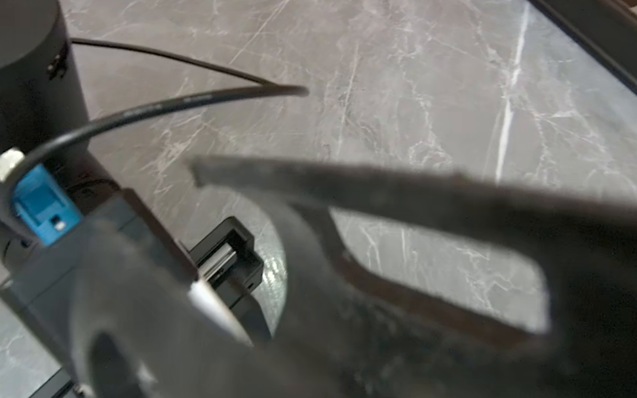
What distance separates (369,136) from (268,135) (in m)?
0.073

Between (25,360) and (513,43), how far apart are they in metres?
0.402

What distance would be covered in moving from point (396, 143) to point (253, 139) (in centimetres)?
10.1

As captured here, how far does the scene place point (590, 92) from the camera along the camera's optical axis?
341 mm

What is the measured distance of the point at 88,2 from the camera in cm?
39.9

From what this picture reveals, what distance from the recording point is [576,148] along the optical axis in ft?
1.022

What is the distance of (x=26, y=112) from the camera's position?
5.44 inches

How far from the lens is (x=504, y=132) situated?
0.319 metres

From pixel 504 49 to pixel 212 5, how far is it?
0.259 metres

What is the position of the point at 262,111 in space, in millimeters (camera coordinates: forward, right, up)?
(329, -42, 62)

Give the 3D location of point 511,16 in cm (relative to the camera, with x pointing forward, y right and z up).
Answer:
(39.0, 17.2, 15.3)

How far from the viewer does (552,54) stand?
14.31 inches

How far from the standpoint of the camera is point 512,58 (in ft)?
1.184

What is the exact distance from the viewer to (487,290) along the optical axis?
10.10 inches

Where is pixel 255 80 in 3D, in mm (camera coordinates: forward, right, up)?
(345, -50, 87)

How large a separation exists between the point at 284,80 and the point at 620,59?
10.42 inches

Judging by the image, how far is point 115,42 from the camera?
36.7 cm
